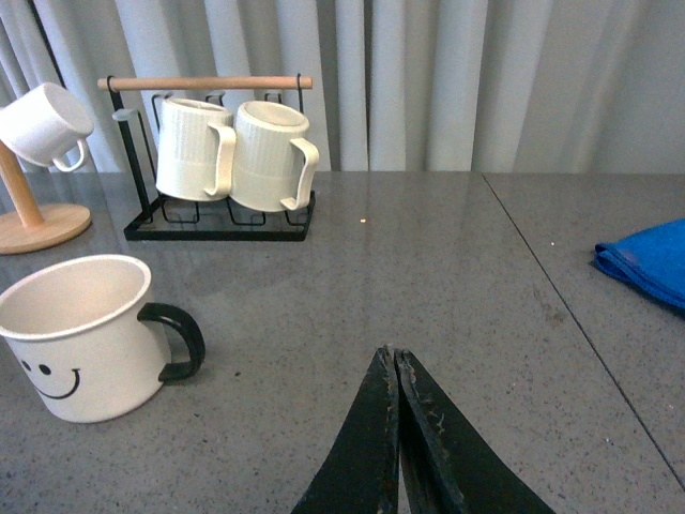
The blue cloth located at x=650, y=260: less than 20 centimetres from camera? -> no
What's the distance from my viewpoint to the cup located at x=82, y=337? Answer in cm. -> 25 centimetres
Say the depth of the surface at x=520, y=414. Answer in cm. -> 29 centimetres
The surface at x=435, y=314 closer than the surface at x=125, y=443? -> no
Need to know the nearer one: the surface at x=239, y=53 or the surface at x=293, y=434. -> the surface at x=293, y=434
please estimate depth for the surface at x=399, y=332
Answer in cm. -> 37 centimetres
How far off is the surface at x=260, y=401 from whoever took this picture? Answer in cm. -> 31 centimetres
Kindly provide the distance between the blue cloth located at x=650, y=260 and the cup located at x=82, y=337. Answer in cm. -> 49 centimetres
